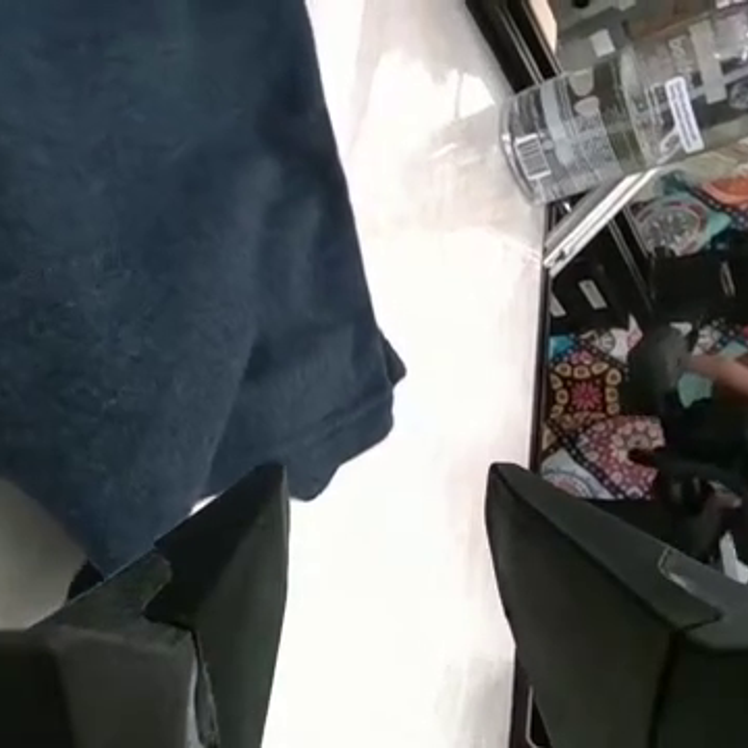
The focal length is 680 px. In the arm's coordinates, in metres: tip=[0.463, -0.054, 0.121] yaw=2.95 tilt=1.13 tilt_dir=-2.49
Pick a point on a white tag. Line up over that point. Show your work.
White tag: pixel (678, 90)
Spot straight below the gripper: (23, 552)
Error right in the picture ~ 0.280 m
Error up in the picture ~ 0.291 m
Picture right, in the arm's axes = (cos(yaw), sin(yaw)) = (cos(2.95), sin(2.95)) = (-0.982, 0.190)
Picture up, in the arm's axes = (-sin(yaw), cos(yaw)) = (-0.190, -0.982)
Move = error right * picture right + error up * picture up = 0.280 * (-0.982, 0.190) + 0.291 * (-0.190, -0.982) = (-0.330, -0.233) m
Target = tip + move = (0.463, -0.054) + (-0.330, -0.233) = (0.133, -0.287) m
Length of the move = sqrt((-0.330)**2 + (-0.233)**2) = 0.404 m
Lined up already (within 0.02 m)? 0.404 >= 0.02, so no
